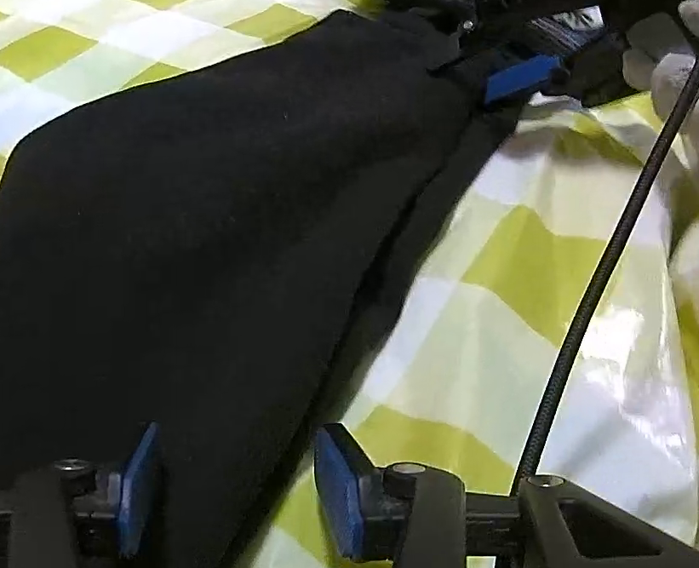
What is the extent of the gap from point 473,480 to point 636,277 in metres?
0.107

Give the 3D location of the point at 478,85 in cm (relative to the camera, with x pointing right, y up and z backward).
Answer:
(7.1, 10.3, -32.0)

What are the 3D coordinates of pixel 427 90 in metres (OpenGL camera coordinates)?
(0.041, 0.096, -0.306)

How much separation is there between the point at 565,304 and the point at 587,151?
0.112 m

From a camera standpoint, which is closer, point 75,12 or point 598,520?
point 598,520

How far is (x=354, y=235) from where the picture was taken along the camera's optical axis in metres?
0.214

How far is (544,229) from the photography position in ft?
0.837

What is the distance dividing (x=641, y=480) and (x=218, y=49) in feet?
1.030

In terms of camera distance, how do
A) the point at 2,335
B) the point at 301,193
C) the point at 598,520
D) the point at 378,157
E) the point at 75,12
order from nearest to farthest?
the point at 598,520
the point at 2,335
the point at 301,193
the point at 378,157
the point at 75,12

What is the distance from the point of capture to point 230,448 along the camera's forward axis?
153mm

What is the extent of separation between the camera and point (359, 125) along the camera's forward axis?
0.860 ft

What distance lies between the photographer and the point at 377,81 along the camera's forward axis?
0.304 metres

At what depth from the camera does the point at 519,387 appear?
19.8 centimetres

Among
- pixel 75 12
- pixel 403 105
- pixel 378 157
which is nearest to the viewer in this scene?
pixel 378 157

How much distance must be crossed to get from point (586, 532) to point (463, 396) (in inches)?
4.19

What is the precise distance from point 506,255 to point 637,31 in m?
0.132

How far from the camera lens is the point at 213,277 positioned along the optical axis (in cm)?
18.7

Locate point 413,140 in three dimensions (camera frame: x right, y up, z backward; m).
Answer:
(0.029, 0.062, -0.273)

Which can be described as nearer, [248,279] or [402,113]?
[248,279]

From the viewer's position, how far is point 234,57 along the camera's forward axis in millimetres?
317

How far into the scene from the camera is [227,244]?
0.194 m

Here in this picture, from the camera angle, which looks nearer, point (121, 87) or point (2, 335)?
point (2, 335)

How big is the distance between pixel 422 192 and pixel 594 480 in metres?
0.132
